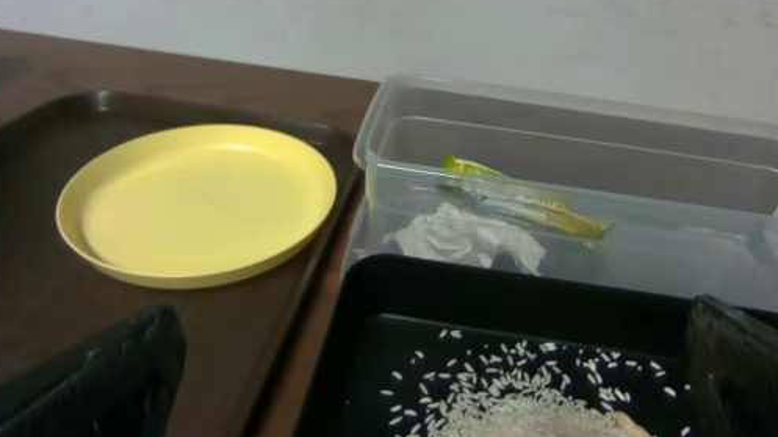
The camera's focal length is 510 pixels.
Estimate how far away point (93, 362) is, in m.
0.073
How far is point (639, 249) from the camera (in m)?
0.319
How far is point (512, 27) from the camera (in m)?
0.563
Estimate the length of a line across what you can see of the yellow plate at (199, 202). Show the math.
Actual size ≈ 18.0 cm
Opposite edges: (58, 206), (331, 206)
Size in pixels = 331 - 58 = 273 px
